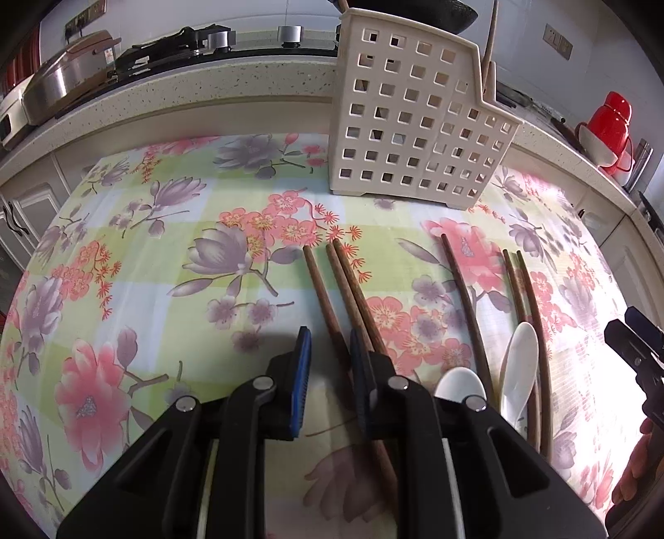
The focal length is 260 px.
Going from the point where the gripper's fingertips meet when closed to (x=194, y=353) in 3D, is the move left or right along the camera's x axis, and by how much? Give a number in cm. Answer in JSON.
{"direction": "left", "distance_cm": 7.3}

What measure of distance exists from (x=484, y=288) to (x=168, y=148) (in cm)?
36.7

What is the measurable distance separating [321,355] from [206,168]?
207 millimetres

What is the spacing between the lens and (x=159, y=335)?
122 millimetres

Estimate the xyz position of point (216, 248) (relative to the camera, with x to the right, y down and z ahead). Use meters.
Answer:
(-0.078, -0.017, 0.162)

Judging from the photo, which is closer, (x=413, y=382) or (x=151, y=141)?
(x=413, y=382)

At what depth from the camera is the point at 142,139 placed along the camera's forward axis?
240mm

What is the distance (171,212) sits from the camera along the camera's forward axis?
178 millimetres

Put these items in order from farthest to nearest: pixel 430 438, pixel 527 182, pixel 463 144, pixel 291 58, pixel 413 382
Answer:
pixel 527 182, pixel 291 58, pixel 463 144, pixel 413 382, pixel 430 438

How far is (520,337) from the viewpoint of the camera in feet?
0.377

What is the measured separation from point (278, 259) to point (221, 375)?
8.0cm

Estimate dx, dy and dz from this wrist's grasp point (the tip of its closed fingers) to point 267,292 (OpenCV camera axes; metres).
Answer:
(-0.037, -0.024, 0.017)

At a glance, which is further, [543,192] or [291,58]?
[543,192]

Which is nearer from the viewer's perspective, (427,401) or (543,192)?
(427,401)

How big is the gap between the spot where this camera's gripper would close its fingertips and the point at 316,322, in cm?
1.4

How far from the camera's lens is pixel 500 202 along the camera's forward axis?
0.246 metres

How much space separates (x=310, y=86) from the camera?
0.671 ft

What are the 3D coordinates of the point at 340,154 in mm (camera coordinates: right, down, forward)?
(7, -87, 173)

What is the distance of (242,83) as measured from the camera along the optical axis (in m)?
0.194

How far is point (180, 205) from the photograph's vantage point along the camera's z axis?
18.4 cm

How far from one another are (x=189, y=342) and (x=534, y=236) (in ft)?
1.090

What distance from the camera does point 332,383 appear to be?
12.0 cm

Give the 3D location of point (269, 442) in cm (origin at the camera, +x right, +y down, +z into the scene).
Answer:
(-2.9, 8.0, 9.9)

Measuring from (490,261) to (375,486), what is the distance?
186mm

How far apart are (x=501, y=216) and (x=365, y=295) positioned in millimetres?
195

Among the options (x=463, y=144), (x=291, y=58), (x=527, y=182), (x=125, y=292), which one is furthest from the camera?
(x=527, y=182)

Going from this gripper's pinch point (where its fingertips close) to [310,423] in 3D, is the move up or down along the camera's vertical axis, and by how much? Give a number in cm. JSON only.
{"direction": "down", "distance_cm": 3.7}
